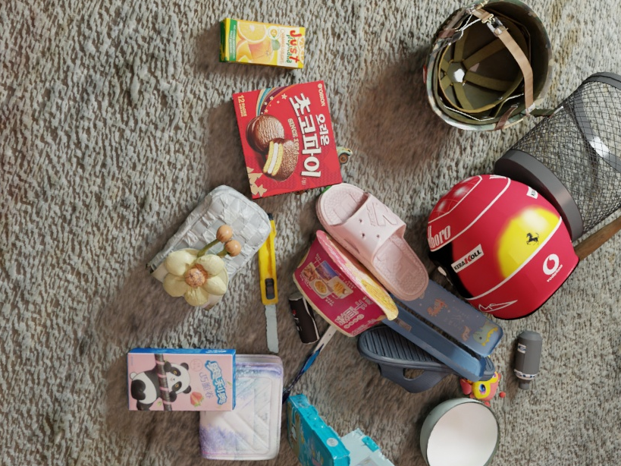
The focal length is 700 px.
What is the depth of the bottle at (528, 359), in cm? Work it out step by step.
Edge pixels: (530, 330), (523, 388)
Actual span parallel to the image plane ≈ 11.1 cm
Apparent span = √((530 − 523)² + (388 − 330)²) = 58 px
Distance = focal length × actual span ÷ apparent span = 700 × 11.1 ÷ 58 = 134.0 cm
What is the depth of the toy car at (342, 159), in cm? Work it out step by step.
Edge pixels: (344, 146), (300, 194)
Actual span parallel to the image plane ≈ 10.1 cm
Apparent span = √((344 − 300)² + (194 − 146)²) = 65 px
Distance = focal length × actual span ÷ apparent span = 700 × 10.1 ÷ 65 = 108.8 cm
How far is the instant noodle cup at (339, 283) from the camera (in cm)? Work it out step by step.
Edge pixels: (316, 232), (398, 314)
Actual span parallel to the image plane ≈ 17.9 cm
Apparent span = √((398 − 316)² + (314 − 232)²) = 116 px
Distance = focal length × actual span ÷ apparent span = 700 × 17.9 ÷ 116 = 108.0 cm
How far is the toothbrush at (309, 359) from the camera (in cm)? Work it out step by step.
Edge pixels: (334, 326), (282, 399)
Actual span parallel to the image plane ≈ 14.8 cm
Apparent span = √((334 − 282)² + (399 − 326)²) = 90 px
Distance = focal length × actual span ÷ apparent span = 700 × 14.8 ÷ 90 = 115.1 cm
